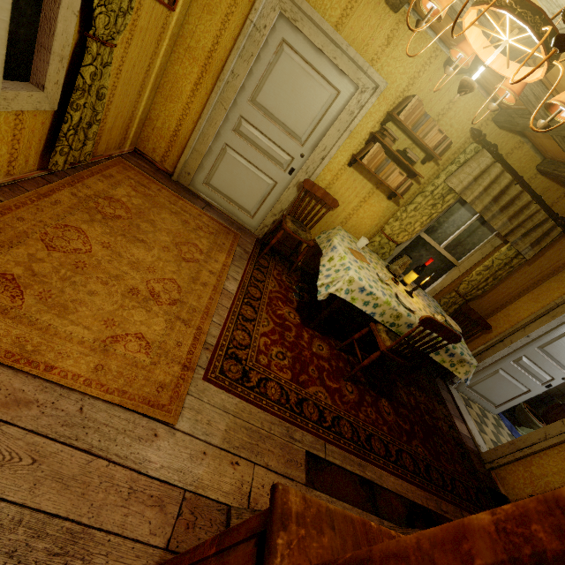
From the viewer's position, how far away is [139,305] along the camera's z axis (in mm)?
2059

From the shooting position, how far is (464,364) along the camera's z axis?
10.6 feet

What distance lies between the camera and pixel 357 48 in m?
2.94

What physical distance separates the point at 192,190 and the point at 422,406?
13.6 ft

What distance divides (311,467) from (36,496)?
5.16 feet

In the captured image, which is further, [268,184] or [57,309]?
[268,184]

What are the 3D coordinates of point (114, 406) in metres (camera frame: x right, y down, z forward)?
(-0.91, 0.67, 1.54)

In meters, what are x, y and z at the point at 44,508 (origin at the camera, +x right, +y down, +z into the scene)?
(-0.96, 0.91, 1.14)

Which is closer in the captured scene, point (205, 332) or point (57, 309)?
point (57, 309)

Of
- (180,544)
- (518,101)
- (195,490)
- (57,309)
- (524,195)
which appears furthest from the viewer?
(524,195)

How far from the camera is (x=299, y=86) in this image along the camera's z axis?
319 cm

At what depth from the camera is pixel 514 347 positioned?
13.5 ft

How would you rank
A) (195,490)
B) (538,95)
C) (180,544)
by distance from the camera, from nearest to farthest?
(180,544) < (195,490) < (538,95)

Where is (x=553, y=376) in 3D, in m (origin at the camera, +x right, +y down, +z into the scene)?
(4.13, 1.44, 4.32)

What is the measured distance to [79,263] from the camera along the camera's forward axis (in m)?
2.00

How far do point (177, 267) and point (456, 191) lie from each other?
328 cm

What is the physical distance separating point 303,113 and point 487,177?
2.28 m

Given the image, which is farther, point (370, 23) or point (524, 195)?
point (524, 195)

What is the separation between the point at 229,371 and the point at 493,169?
11.9 feet

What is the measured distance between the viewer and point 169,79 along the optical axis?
320 centimetres

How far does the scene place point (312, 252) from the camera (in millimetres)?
4215

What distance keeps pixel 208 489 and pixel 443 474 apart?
2589mm

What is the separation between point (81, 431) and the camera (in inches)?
54.3
